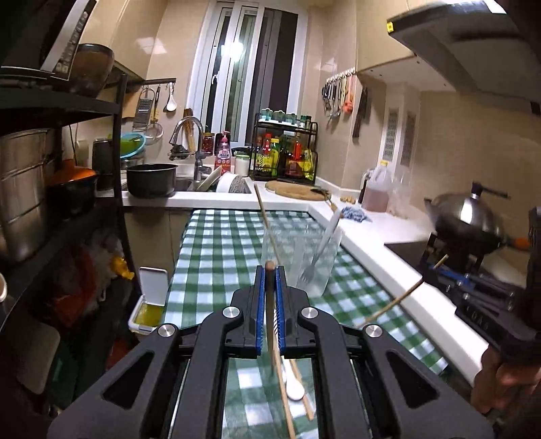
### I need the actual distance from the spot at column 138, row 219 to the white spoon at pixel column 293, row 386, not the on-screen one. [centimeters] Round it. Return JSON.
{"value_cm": 83}

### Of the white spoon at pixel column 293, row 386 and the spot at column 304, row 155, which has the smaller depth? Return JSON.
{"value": "white spoon at pixel column 293, row 386"}

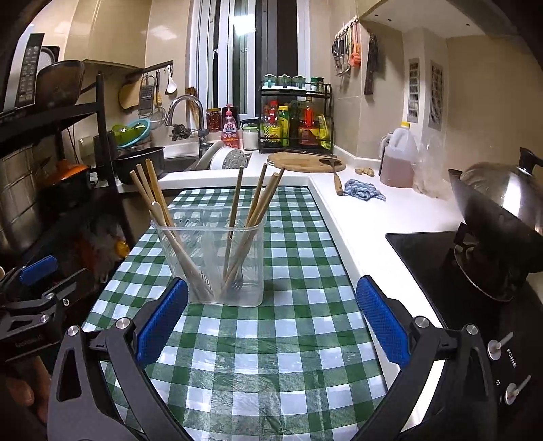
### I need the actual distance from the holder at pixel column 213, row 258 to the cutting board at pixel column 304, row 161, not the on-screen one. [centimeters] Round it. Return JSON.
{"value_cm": 68}

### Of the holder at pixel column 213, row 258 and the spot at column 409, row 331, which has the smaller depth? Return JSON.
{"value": "spot at column 409, row 331"}

